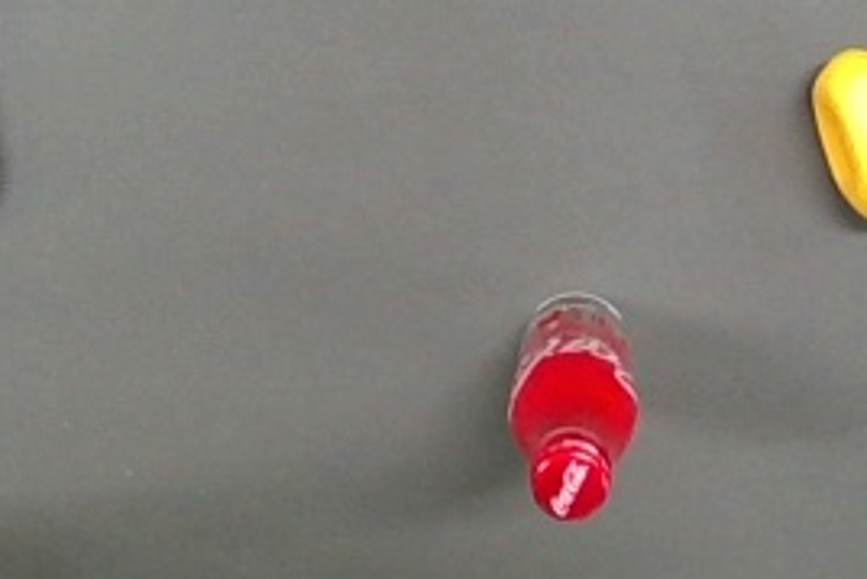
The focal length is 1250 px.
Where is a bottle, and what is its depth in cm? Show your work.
Location: (574, 405)
Endpoints: (509, 407), (638, 407)
Size in the image = 638 - 509 = 129 px
Actual size ≈ 5.2 cm
Distance from the camera = focal length * actual size / size in the image = 1250 * 5.2 / 129 = 50.4 cm
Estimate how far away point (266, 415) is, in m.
0.62
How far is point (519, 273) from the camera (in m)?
0.61
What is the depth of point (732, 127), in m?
0.61
